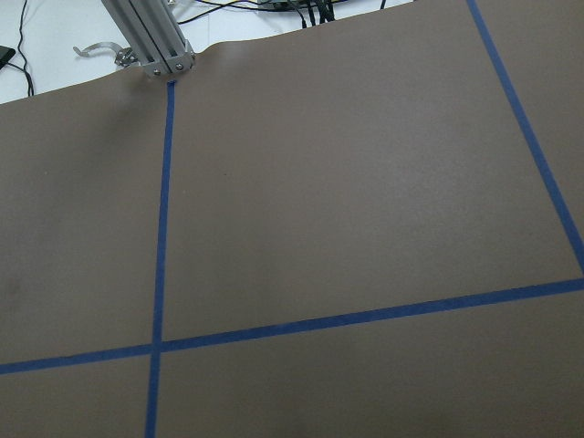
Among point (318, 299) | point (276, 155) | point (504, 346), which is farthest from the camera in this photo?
point (276, 155)

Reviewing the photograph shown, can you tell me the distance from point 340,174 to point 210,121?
0.614 ft

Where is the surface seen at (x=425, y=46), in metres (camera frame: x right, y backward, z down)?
(0.161, -0.507, -0.206)

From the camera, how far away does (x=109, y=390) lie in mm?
400

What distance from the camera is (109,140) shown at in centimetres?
55.1

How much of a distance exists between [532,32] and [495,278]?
30.6 cm

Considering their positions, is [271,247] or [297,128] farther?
[297,128]

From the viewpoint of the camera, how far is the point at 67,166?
546 mm

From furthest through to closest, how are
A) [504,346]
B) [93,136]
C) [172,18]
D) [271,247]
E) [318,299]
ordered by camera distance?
[93,136]
[172,18]
[271,247]
[318,299]
[504,346]

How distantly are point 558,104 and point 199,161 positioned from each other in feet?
1.299

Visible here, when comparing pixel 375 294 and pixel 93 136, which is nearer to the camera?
pixel 375 294

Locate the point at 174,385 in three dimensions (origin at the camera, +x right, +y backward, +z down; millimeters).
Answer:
(-109, -389, 156)

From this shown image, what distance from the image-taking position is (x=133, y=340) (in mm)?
417

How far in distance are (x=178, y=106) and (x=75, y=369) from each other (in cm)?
33.2

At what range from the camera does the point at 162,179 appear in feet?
1.648

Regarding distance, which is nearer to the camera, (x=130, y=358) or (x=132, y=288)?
(x=130, y=358)

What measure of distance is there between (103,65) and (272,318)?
2.097 feet

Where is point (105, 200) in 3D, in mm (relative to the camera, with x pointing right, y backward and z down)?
(-225, -507, -21)

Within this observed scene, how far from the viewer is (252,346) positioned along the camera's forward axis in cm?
39.0

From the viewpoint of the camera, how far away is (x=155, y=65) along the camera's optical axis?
1.852 ft

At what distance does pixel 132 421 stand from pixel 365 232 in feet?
0.915

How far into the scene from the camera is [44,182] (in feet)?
1.778

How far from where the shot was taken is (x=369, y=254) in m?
0.406
